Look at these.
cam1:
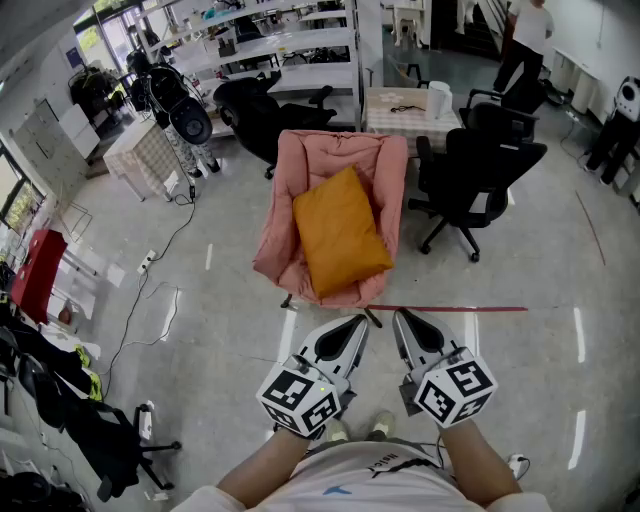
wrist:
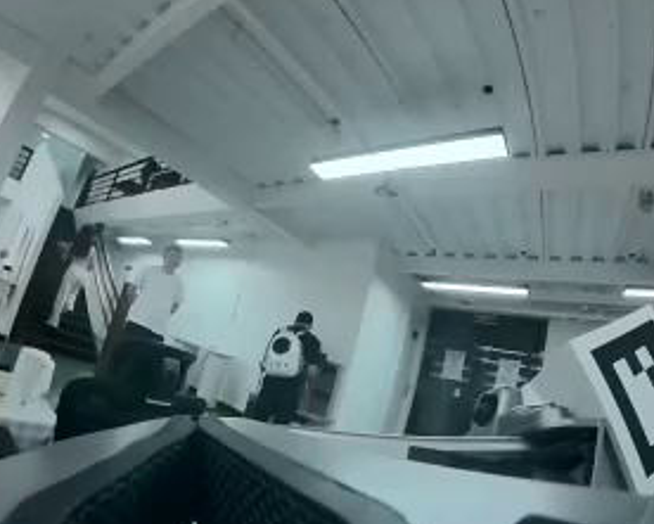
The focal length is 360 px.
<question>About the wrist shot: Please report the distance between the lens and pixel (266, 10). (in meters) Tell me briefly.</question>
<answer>The z-distance from the camera to pixel (266, 10) is 1.64 m.</answer>
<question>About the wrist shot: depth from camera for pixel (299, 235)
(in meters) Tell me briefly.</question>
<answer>Pixel (299, 235) appears at a camera distance of 4.17 m.</answer>
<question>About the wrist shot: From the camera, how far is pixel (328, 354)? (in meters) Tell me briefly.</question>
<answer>The z-distance from the camera to pixel (328, 354) is 3.78 m.</answer>
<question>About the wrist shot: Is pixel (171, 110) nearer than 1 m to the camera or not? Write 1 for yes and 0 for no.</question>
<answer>0</answer>
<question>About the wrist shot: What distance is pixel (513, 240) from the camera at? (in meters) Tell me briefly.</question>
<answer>The picture puts pixel (513, 240) at a depth of 3.79 m.</answer>
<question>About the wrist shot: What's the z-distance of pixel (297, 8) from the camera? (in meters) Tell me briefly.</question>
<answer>Pixel (297, 8) lies at roughly 1.63 m from the camera.</answer>
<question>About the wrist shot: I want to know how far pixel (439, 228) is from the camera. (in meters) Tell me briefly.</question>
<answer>The depth of pixel (439, 228) is 3.83 m.</answer>
